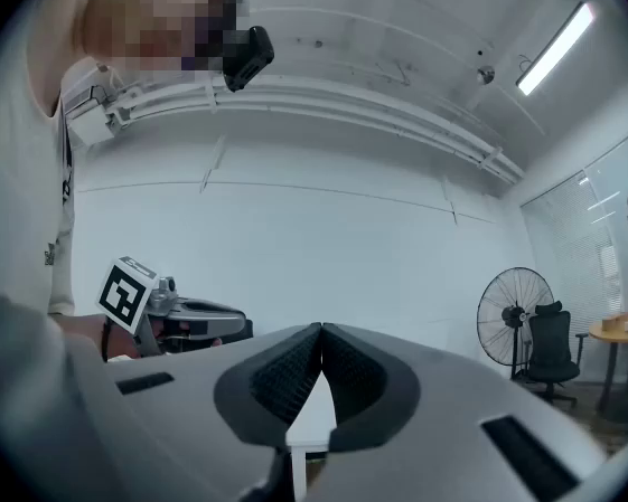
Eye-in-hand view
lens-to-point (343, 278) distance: 46 inches
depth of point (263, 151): 57 inches
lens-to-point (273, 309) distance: 42 inches
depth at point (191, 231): 46 inches
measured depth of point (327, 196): 53 inches
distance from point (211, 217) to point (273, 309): 34 inches
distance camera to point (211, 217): 48 inches
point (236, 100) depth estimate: 44 inches
